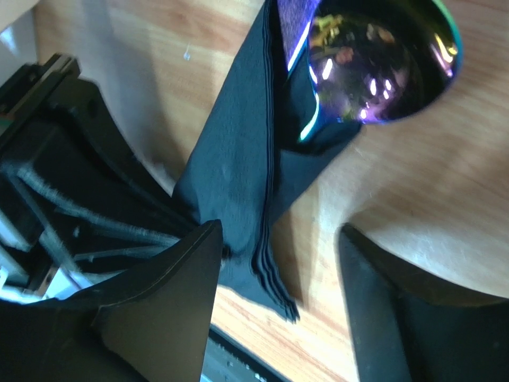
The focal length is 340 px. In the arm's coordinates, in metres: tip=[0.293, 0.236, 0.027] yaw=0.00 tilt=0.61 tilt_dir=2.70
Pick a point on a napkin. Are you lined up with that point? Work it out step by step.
Napkin: at (251, 171)
Spot straight below the gripper: (298, 208)
Gap right in the picture ≈ -0.020 m
Gap up in the picture ≈ 0.018 m
Picture right, in the arm's axes = (cos(yaw), sin(yaw)) = (cos(0.00), sin(0.00)) = (1.000, 0.000)
Picture up, in the arm's axes = (-sin(yaw), cos(yaw)) = (0.000, 1.000)
Move = gap right · picture right + gap up · picture up = -0.020 · (1.000, 0.000) + 0.018 · (0.000, 1.000) = (-0.020, 0.018) m
Target = tip + move = (0.293, 0.236) + (-0.020, 0.018) = (0.273, 0.254) m
Distance to move = √((-0.020)² + 0.018²) = 0.027 m
Lined up (within 0.02 m)? 0.027 ≥ 0.02, so no
